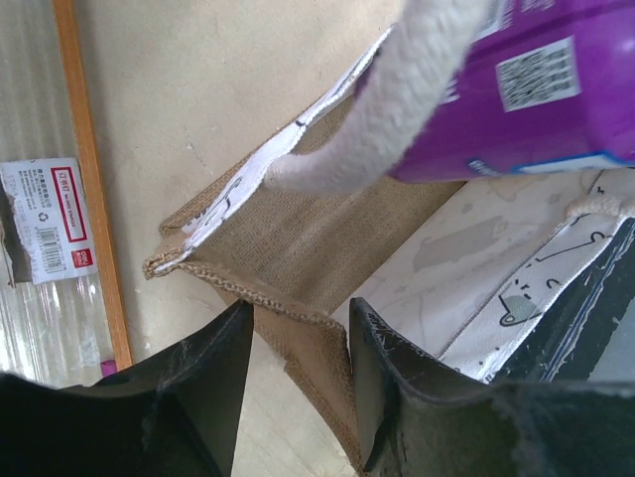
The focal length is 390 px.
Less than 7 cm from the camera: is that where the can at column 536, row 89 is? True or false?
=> false
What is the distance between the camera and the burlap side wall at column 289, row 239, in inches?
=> around 11.1 in
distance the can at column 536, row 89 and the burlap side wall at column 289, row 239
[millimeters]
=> around 203 mm
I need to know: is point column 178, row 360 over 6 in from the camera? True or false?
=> false
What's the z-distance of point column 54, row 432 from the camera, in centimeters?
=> around 3.8 cm
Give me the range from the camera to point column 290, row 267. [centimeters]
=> around 28.3 cm
